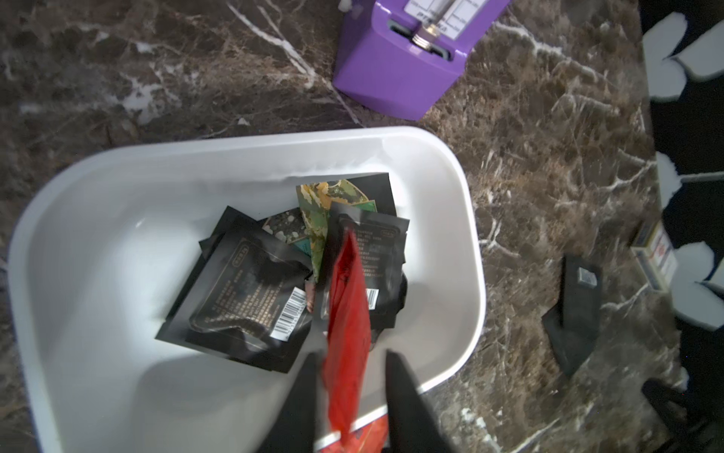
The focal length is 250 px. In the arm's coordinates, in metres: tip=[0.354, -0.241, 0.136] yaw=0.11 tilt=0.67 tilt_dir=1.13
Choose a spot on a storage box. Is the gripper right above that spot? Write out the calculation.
Storage box: at (98, 274)
Where the gripper would land: (302, 305)
Offset right in the picture ~ -0.116 m
Offset up in the picture ~ 0.026 m
Picture right, in the arm's axes = (cos(yaw), sin(yaw)) = (cos(0.11), sin(0.11)) = (0.994, 0.110)
Picture up, in the arm's axes = (-sin(yaw), cos(yaw)) = (-0.110, 0.994)
Move = offset right * picture right + offset up * picture up = -0.116 * (0.994, 0.110) + 0.026 * (-0.110, 0.994) = (-0.118, 0.013) m
Goal = tip + move = (0.354, -0.241) + (-0.118, 0.013) = (0.236, -0.228) m
Distance to move = sqrt((-0.118)**2 + 0.013**2) = 0.119 m
Lined up (within 0.02 m)? 0.119 >= 0.02, so no
